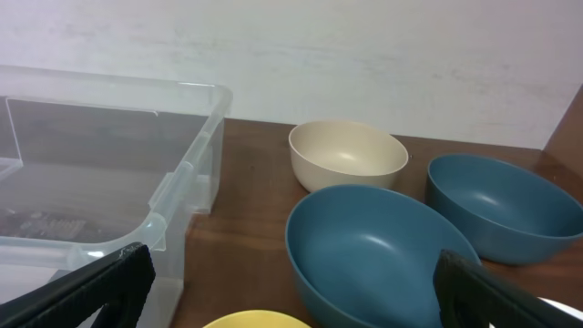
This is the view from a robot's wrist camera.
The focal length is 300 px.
Where is the dark blue bowl located at (x=515, y=214) left-right relative to the gripper fingers, and how far? (Unit: millimeters) Leave out the unit. Count right as positive. 306
Where is the white bowl located at (x=344, y=153) left-right relative to the gripper fingers, and how far? (Unit: millimeters) Leave out the unit. Count right as positive. 90
Would the gripper still be short of the white bowl located at (x=344, y=153) after advancing 300 mm in the direction it points? Yes or no? yes
